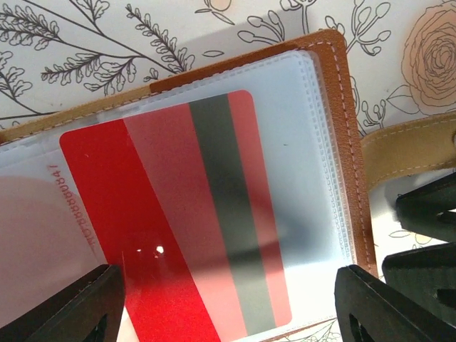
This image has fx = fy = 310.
Which vertical direction in the frame moves the gripper toward the wallet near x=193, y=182? Answer: up
Is the direct distance between the striped red card and the gripper's fingertips at most 8 centimetres? Answer: yes
Say left or right: where is the gripper relative to the wallet in the picture? Answer: right
